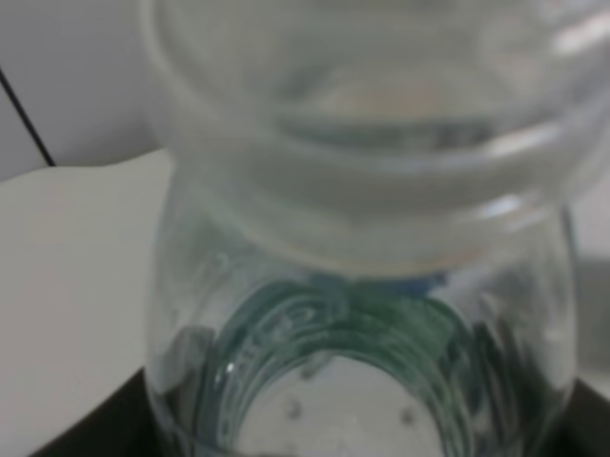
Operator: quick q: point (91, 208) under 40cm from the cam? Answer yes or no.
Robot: Yes
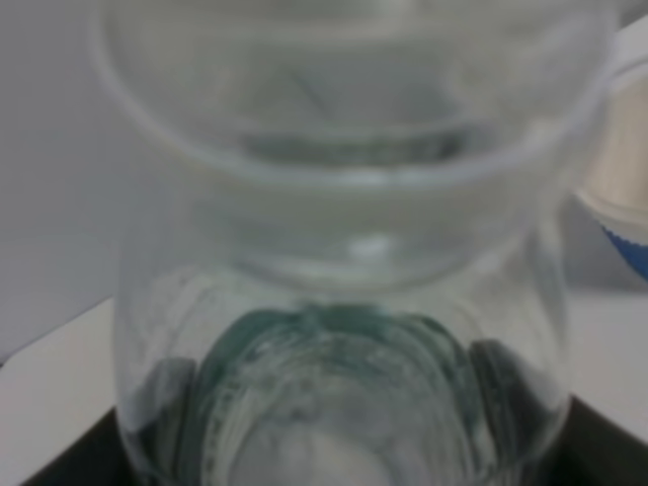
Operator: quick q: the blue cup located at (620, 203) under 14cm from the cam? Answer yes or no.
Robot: No
